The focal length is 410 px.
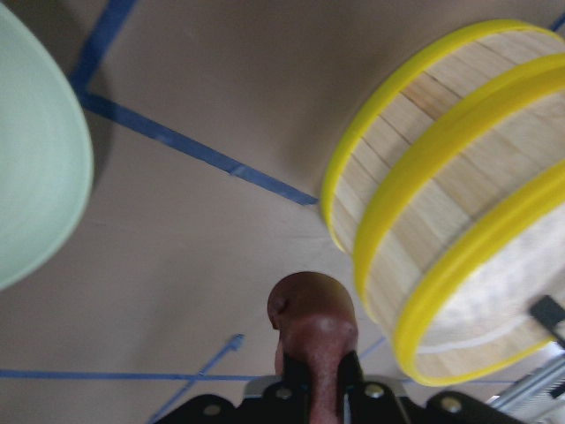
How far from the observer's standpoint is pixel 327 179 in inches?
11.11

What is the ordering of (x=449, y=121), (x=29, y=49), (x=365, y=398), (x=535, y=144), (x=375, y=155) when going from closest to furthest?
(x=365, y=398) < (x=29, y=49) < (x=535, y=144) < (x=449, y=121) < (x=375, y=155)

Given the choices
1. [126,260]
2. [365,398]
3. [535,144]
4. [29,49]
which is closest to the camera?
[365,398]

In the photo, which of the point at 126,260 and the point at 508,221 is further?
the point at 126,260

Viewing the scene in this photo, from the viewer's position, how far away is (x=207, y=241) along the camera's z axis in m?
0.316

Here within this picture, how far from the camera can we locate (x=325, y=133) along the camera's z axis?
281mm

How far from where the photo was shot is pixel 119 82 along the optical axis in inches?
8.07

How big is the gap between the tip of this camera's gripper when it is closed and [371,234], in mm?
93

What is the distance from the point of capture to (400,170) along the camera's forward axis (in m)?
0.221

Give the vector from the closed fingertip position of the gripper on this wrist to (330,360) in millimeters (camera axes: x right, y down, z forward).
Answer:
(3, -9, -24)

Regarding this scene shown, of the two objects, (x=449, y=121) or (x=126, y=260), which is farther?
(x=126, y=260)

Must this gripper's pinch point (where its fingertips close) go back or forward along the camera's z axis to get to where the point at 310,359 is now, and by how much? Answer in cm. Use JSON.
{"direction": "back", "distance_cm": 2.5}

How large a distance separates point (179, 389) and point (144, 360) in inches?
3.84

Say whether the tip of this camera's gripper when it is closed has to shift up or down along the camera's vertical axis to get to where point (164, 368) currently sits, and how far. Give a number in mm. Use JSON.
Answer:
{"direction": "down", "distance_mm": 107}

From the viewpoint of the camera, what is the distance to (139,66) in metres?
0.203

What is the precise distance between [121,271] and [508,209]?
255mm

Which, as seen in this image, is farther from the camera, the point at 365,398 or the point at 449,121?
the point at 449,121

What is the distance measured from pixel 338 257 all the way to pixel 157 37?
27.2 centimetres

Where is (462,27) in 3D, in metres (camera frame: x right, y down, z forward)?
(0.113, -0.119, 0.262)

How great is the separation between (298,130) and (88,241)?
15.7cm

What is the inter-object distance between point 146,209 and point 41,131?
91mm

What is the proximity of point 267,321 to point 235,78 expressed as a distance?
292 millimetres

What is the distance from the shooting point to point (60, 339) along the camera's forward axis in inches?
13.05

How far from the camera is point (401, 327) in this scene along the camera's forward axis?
212mm

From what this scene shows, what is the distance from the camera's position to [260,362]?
1.712ft

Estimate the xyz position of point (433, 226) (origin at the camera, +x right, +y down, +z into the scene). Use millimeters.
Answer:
(71, 6, 196)

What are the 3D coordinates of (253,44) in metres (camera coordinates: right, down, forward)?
(-0.017, -0.090, 0.218)
